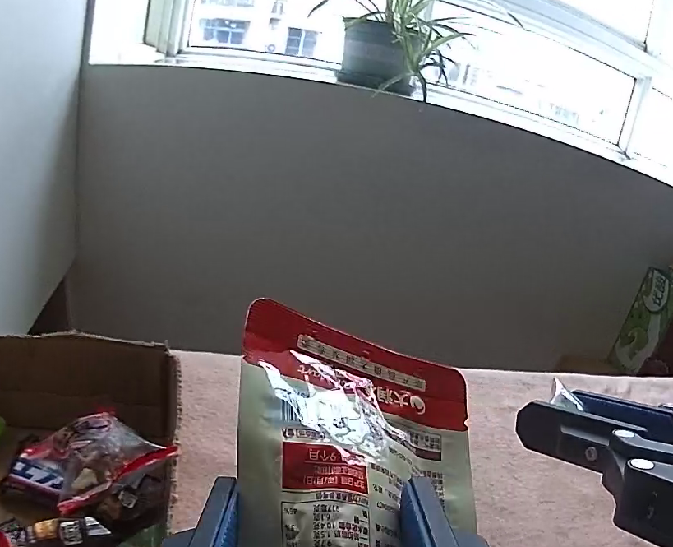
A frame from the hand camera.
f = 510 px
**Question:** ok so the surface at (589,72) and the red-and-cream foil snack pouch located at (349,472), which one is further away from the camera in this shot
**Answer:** The surface at (589,72).

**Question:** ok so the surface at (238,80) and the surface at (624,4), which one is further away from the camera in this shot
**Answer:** The surface at (624,4).

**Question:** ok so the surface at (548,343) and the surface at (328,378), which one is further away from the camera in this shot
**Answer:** The surface at (548,343).

